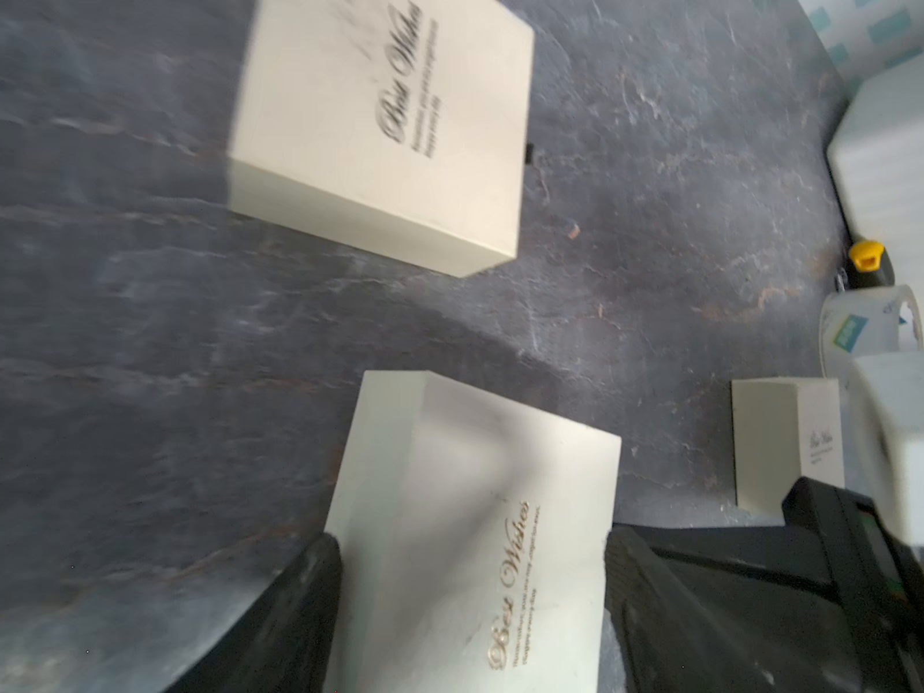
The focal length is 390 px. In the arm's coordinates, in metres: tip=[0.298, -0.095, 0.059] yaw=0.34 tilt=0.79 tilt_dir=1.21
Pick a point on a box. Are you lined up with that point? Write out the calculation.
Box: pixel (453, 480)
Going straight down, the gripper lands at: (466, 552)
Offset right in the picture ≈ -0.003 m
Offset up in the picture ≈ 0.017 m
Picture right, in the arm's axes = (cos(yaw), sin(yaw)) = (cos(0.34), sin(0.34)) = (0.943, 0.333)
Picture up, in the arm's axes = (-sin(yaw), cos(yaw)) = (-0.333, 0.943)
Move = offset right × picture right + offset up × picture up = -0.003 × (0.943, 0.333) + 0.017 × (-0.333, 0.943) = (-0.008, 0.015) m
Target = tip + move = (0.298, -0.095) + (-0.008, 0.015) = (0.290, -0.080) m
Distance to move = √((-0.008)² + 0.015²) = 0.017 m
Lined up (within 0.02 m)? 0.017 < 0.02, so yes
